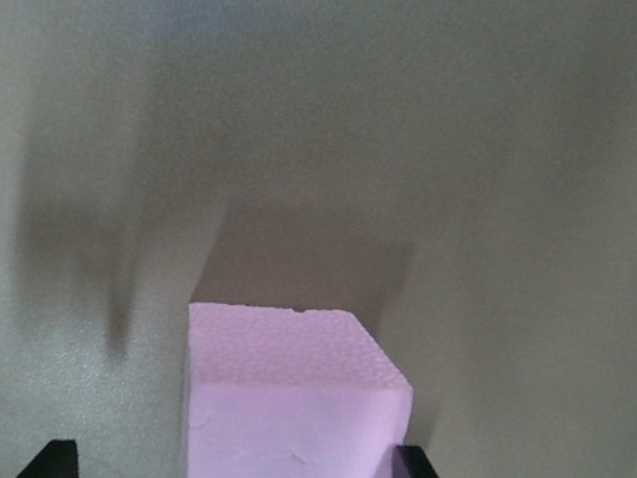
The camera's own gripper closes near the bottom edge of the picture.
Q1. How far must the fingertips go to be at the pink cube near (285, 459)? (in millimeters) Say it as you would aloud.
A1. Twenty-six millimetres

